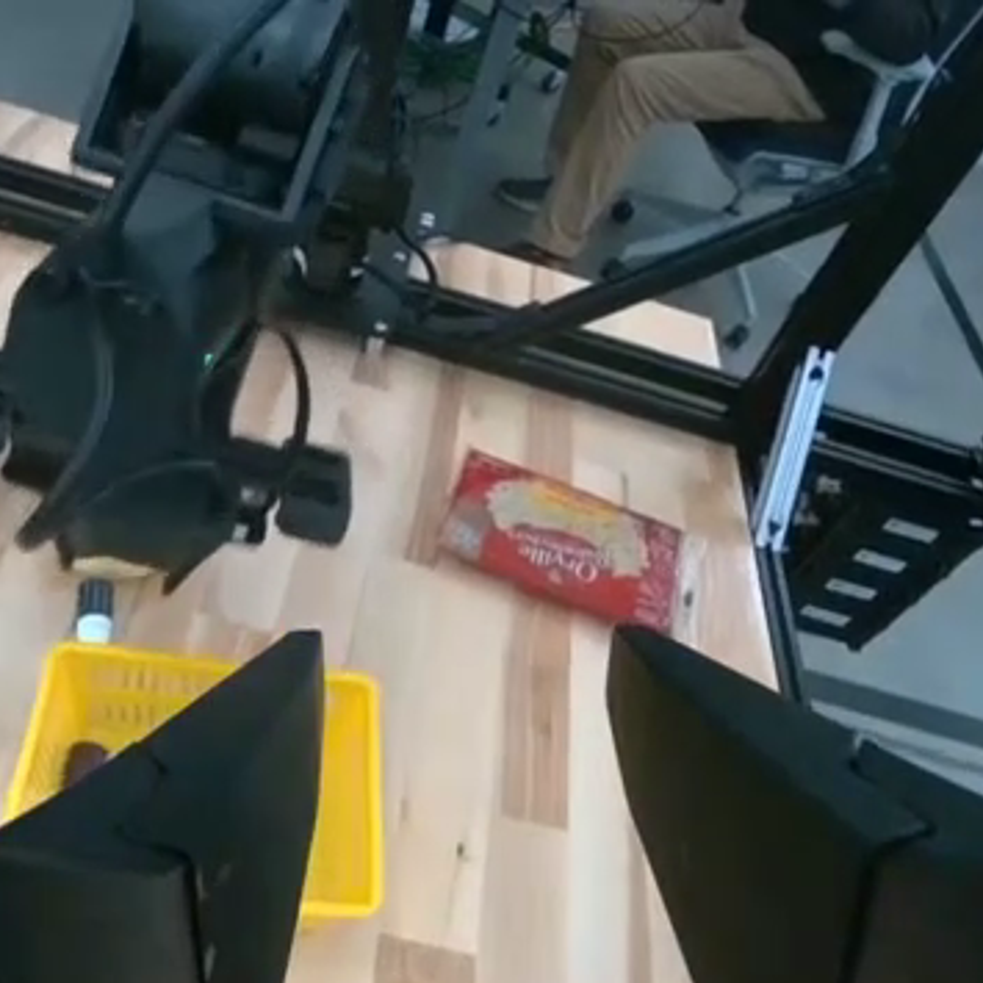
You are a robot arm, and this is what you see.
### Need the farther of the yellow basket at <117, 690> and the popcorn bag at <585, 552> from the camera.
popcorn bag

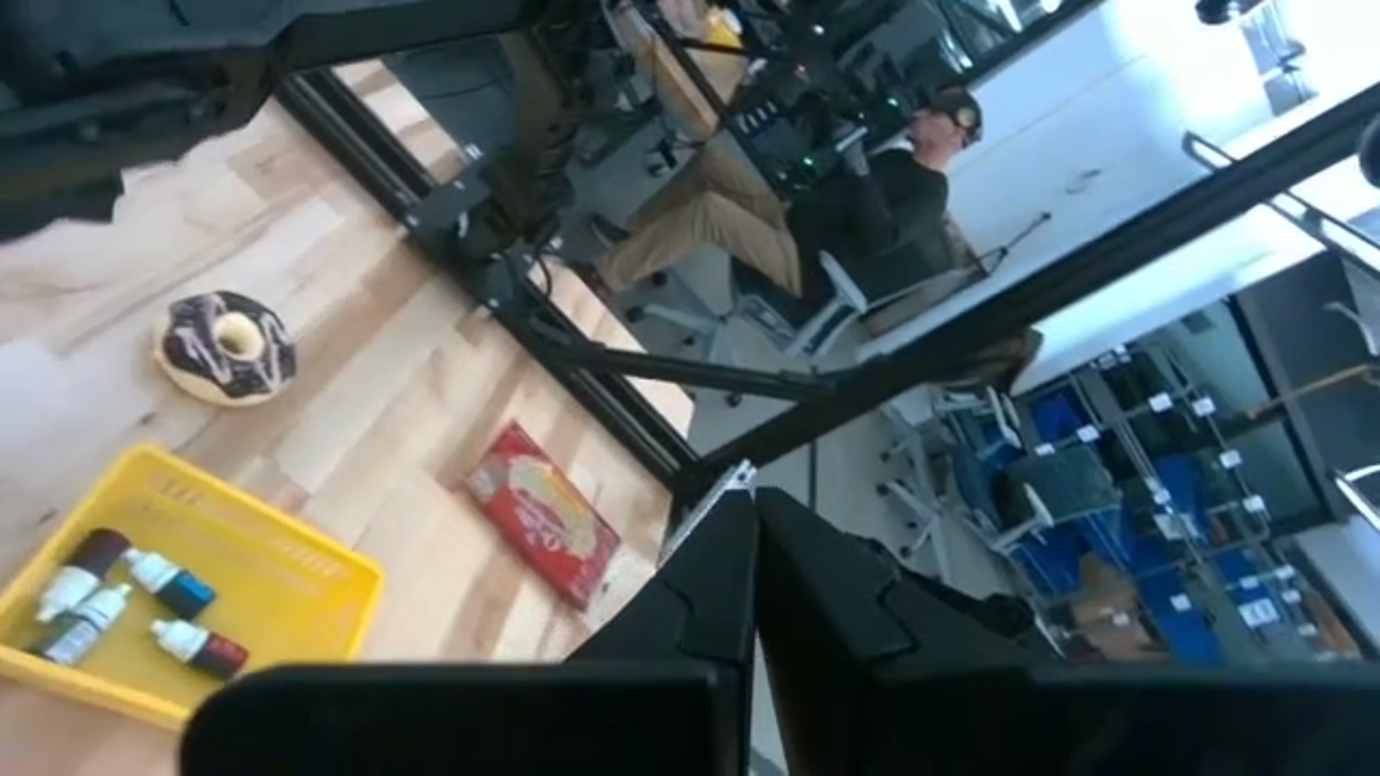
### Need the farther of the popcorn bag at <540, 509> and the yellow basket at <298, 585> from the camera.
popcorn bag

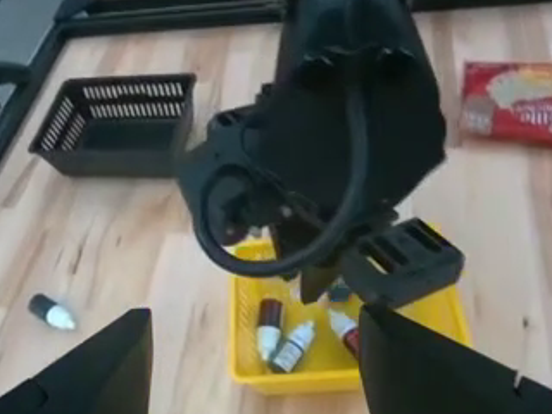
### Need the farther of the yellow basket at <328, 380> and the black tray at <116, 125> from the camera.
black tray

